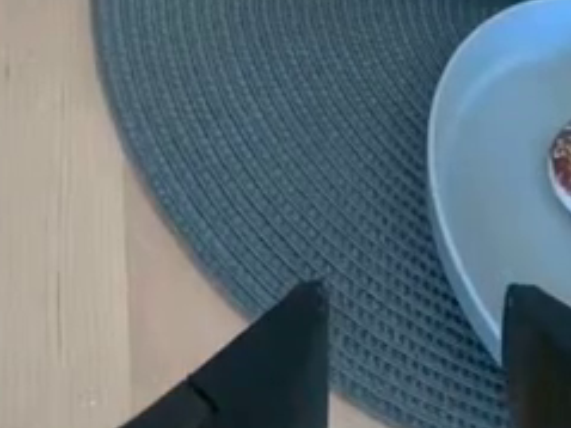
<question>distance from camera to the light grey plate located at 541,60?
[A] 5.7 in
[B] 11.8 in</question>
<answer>[B] 11.8 in</answer>
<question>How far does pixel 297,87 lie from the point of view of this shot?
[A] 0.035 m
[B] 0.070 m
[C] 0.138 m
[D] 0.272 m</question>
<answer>[D] 0.272 m</answer>
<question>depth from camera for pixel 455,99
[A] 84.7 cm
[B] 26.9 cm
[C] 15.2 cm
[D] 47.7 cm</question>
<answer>[B] 26.9 cm</answer>
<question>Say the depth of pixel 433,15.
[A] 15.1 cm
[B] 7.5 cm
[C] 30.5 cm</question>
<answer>[C] 30.5 cm</answer>
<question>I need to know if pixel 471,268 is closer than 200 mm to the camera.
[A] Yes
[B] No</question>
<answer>[B] No</answer>
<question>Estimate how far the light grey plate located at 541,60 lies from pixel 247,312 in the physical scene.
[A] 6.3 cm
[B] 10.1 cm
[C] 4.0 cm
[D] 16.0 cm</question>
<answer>[D] 16.0 cm</answer>
